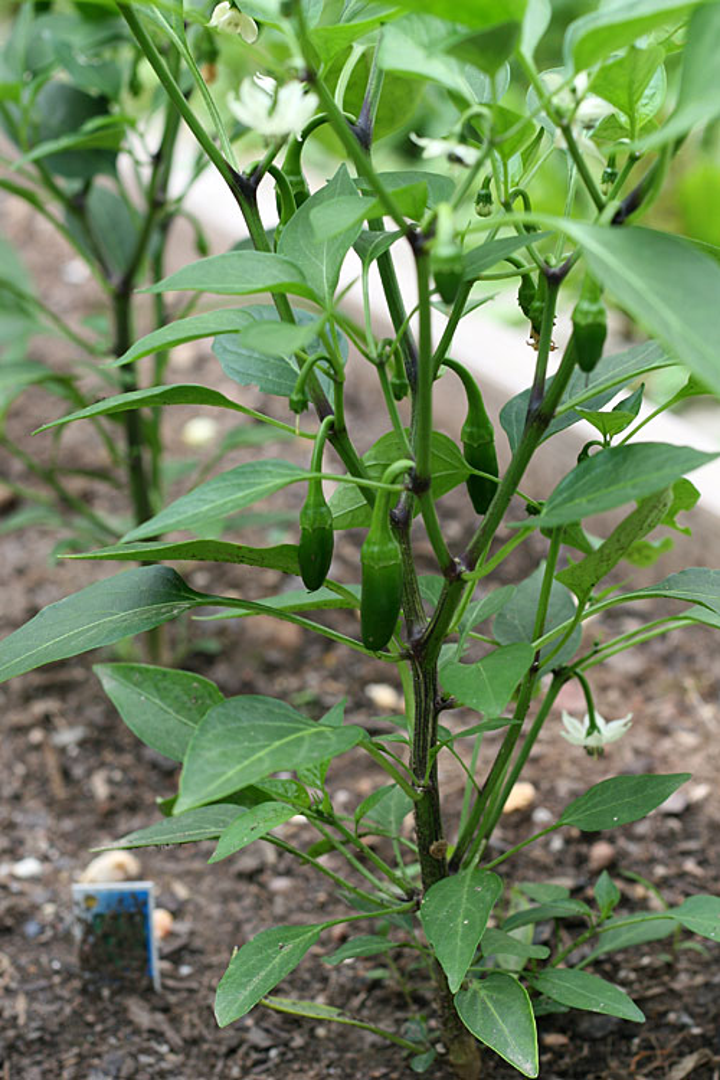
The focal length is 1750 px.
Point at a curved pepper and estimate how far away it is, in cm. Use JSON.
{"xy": [380, 572], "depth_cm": 55.8}
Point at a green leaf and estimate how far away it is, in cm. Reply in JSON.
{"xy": [200, 555], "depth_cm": 60.8}
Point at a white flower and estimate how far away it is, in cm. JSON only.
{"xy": [274, 107], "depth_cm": 56.5}
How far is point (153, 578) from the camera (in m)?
0.647
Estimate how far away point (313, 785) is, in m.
0.651
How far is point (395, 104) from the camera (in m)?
0.663
